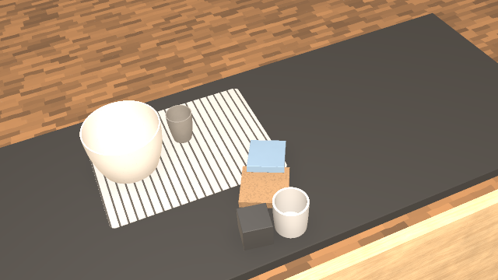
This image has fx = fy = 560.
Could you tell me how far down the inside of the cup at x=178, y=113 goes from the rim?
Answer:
66 millimeters
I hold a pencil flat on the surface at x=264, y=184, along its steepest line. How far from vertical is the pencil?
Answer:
90°
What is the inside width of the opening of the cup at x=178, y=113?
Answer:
53 millimeters
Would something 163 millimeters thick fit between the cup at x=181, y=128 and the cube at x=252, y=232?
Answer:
yes
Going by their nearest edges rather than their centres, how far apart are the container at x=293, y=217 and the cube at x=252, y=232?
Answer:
9 millimeters
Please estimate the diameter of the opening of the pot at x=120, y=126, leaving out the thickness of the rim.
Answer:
156 millimeters
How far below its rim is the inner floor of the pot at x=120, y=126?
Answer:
96 millimeters
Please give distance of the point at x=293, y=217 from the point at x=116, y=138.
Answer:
462 millimeters
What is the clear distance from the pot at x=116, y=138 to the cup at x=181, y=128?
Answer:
22 millimeters
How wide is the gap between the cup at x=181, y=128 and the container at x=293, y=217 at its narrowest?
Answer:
277 millimeters
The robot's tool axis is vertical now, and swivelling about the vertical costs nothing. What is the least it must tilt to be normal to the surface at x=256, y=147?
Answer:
12°
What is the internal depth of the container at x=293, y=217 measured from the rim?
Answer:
66 millimeters
